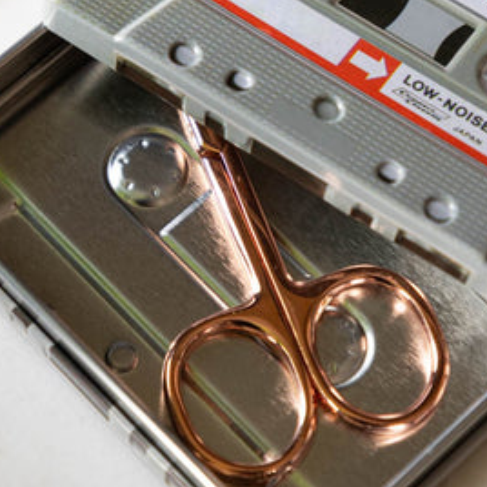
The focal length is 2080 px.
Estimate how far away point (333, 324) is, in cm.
36.1
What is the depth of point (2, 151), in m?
0.37
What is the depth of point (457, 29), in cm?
37.6
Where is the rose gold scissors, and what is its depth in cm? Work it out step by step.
Pixel: (291, 327)
Endpoints: (193, 128), (357, 426)
Apparent size = √((357 − 193)² + (426 − 128)²) = 340 px
Physical size ≈ 5.8 cm
Depth = focal length × physical size ÷ apparent size = 2080 × 5.8 ÷ 340 = 35.5 cm
